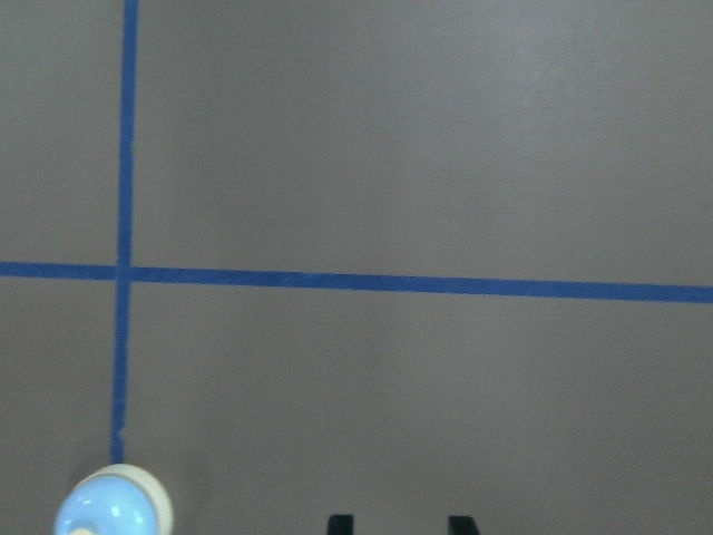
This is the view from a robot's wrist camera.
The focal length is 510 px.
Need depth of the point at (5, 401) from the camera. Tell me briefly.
In this image, the depth of the point at (5, 401) is roughly 34.1 cm.

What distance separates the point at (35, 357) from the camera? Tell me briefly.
The point at (35, 357) appears at a camera distance of 34.1 cm.

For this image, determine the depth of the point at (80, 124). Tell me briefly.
The point at (80, 124) is at a depth of 34.3 cm.

